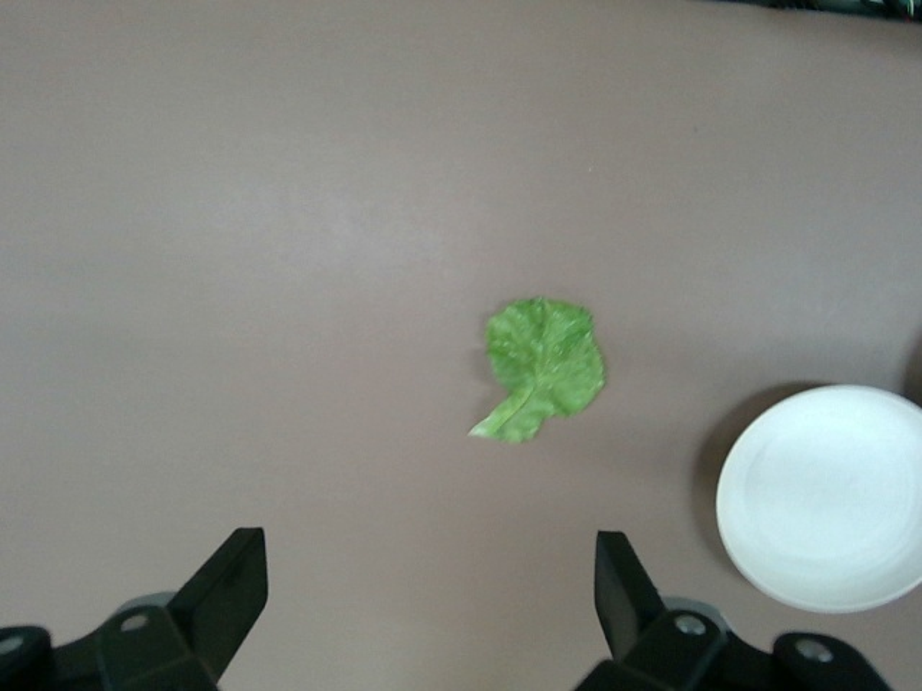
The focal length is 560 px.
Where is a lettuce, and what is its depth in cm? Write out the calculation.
Pixel: (543, 364)
Edge pixels: (533, 436), (552, 300)
Size in the image = sqrt((552 - 533)^2 + (436 - 300)^2) = 137 px
Actual size ≈ 14.2 cm
Distance from the camera = focal length * actual size / size in the image = 560 * 14.2 / 137 = 58.0 cm
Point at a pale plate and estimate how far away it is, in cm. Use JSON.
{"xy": [829, 497], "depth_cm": 55.6}
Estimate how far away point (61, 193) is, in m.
0.608
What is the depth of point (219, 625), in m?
0.124
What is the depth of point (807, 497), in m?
0.559
